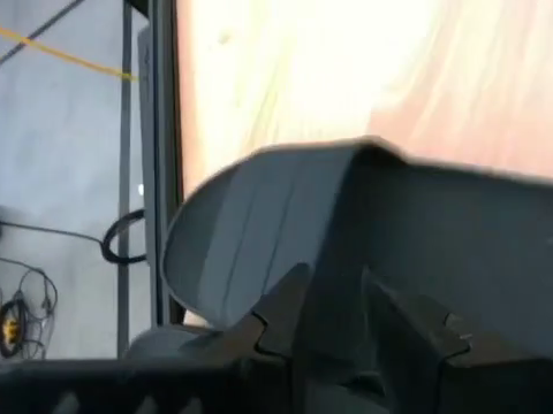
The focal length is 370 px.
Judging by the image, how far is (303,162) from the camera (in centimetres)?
15.5

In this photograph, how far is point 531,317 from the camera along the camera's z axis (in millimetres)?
121

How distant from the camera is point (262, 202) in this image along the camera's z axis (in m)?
0.165

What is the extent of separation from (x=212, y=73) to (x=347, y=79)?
0.555ft

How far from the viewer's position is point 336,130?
207 mm

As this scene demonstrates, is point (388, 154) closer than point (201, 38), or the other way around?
point (388, 154)

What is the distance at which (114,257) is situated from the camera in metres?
1.371

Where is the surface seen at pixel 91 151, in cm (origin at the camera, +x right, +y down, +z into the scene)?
(-95.5, -29.0, 199.2)

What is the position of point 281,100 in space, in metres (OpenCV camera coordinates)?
(0.004, -0.066, 0.233)

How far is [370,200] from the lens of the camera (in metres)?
0.144

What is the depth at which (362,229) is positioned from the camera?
0.143 metres

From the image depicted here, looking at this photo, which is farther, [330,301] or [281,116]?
[281,116]

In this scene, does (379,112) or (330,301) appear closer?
(330,301)

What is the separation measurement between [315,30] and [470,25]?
3.61 inches

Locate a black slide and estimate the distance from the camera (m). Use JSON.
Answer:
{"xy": [447, 254], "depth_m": 0.136}

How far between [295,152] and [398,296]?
0.306ft

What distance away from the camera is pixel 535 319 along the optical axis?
4.74 inches

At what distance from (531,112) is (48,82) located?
9.265ft
